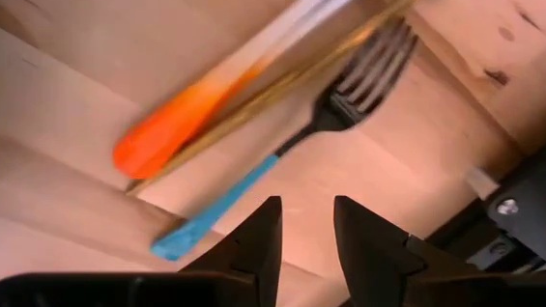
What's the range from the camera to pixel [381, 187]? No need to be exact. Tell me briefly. Somewhere near 17 cm.
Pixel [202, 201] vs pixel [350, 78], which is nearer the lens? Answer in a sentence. Pixel [350, 78] is in front.
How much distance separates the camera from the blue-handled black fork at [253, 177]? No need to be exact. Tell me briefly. 16 cm from the camera.
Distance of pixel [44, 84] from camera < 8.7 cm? No
